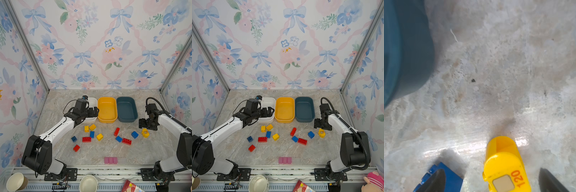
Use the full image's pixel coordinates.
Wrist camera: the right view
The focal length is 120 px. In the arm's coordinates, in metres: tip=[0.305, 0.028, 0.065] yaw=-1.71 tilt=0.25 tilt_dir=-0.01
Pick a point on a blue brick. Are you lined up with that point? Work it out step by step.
Blue brick: at (454, 185)
Going straight down, the gripper lands at: (492, 155)
Offset right in the image ≈ -0.046 m
Offset up in the image ≈ -0.048 m
Image right, in the arm's axes = (cos(yaw), sin(yaw)) = (cos(-1.71), sin(-1.71)) = (-0.139, -0.990)
Image up, in the arm's axes = (-sin(yaw), cos(yaw)) = (0.990, -0.139)
Move = offset right * image right + offset up * image up = -0.046 * (-0.139, -0.990) + (-0.048) * (0.990, -0.139) = (-0.041, 0.052) m
Target = tip + move = (0.305, 0.028) + (-0.041, 0.052) = (0.264, 0.080) m
Distance to move = sqrt((-0.041)^2 + 0.052^2) = 0.066 m
Lined up (within 0.02 m)? 0.066 >= 0.02, so no
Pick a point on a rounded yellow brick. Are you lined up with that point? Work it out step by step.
Rounded yellow brick: at (505, 176)
Going straight down, the gripper lands at: (492, 155)
Offset right in the image ≈ 0.015 m
Offset up in the image ≈ -0.022 m
Image right, in the arm's axes = (cos(yaw), sin(yaw)) = (cos(-1.71), sin(-1.71)) = (-0.139, -0.990)
Image up, in the arm's axes = (-sin(yaw), cos(yaw)) = (0.990, -0.139)
Move = offset right * image right + offset up * image up = 0.015 * (-0.139, -0.990) + (-0.022) * (0.990, -0.139) = (-0.024, -0.012) m
Target = tip + move = (0.305, 0.028) + (-0.024, -0.012) = (0.281, 0.016) m
Distance to move = sqrt((-0.024)^2 + (-0.012)^2) = 0.027 m
Lined up (within 0.02 m)? 0.027 >= 0.02, so no
